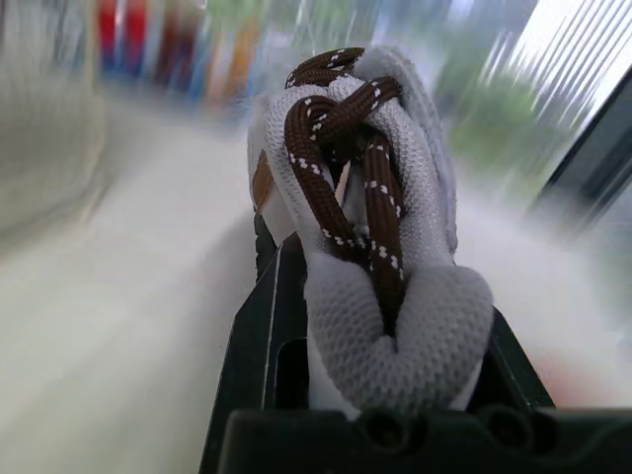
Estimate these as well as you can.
What's the camera's distance to the small white shoe @ (356,148) (centimetres)? No need to be exact.
=> It's 7 centimetres away.
Distance of the point at (170,82) relative to the small white shoe @ (356,148) (centimetres)? No need to be exact.
=> About 35 centimetres.
what is distance of the point at (293,166) to the camera
Answer in centimetres. No need to be exact.
=> Estimated at 7 centimetres.
What is the distance between the camera and the point at (305,82) (centimetres)? No need to be exact.
=> Estimated at 9 centimetres.
I need the actual distance from the point at (305,82) to the point at (327,91), not the on-screen one. Answer in centimetres. No need to be exact.
=> It's about 1 centimetre.
What distance separates the point at (351,181) from the camera (centimetres)? No need to be exact.
=> I'd say 7 centimetres.
Taking depth into account, what's the distance between the point at (270,332) and the point at (293,166) (centimetres)? No need to be exact.
=> The distance is about 3 centimetres.
For this image, determine the depth of the point at (327,91). Answer in centimetres. No need to be exact.
=> I'd estimate 8 centimetres.
